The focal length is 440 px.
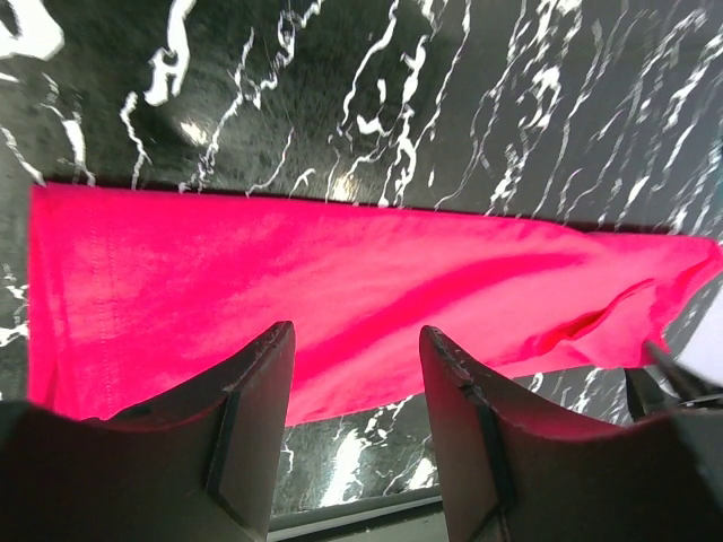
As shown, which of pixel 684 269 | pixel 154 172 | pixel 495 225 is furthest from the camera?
pixel 684 269

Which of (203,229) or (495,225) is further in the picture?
(495,225)

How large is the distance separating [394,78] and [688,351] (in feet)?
2.421

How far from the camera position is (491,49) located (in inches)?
10.84

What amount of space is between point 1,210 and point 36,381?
0.280 feet

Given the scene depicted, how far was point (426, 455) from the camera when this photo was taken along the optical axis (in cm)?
43.2

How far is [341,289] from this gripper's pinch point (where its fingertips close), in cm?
13.2

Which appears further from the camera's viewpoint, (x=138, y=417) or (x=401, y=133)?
(x=401, y=133)

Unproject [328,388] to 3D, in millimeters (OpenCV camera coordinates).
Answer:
(-24, 79, 306)

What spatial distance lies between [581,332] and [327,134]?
33.9cm

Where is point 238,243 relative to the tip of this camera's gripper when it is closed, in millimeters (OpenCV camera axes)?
(-65, -36, 86)

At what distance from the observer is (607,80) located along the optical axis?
1.127 feet

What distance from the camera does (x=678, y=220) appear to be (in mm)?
506

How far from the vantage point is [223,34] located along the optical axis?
19.7cm

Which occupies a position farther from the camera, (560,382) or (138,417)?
(560,382)

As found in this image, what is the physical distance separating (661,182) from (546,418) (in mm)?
490

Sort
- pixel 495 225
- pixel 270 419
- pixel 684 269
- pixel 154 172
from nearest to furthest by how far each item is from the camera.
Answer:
1. pixel 270 419
2. pixel 154 172
3. pixel 495 225
4. pixel 684 269

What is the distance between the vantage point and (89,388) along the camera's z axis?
0.225m

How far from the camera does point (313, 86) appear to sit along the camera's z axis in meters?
0.228

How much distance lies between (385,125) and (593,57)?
0.614 ft

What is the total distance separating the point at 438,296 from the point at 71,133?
0.238 m

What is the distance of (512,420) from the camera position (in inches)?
2.62

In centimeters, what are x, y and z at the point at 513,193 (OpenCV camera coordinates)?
(11.6, -6.3, 34.0)

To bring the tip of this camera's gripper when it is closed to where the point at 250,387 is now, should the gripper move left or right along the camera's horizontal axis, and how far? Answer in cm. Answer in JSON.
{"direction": "left", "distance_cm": 2.0}

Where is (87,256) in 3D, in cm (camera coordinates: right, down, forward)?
(-12.6, -0.8, 19.9)

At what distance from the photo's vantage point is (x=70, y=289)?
20.2cm

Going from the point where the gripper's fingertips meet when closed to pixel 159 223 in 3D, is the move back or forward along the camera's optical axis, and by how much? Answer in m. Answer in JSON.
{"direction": "forward", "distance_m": 0.061}
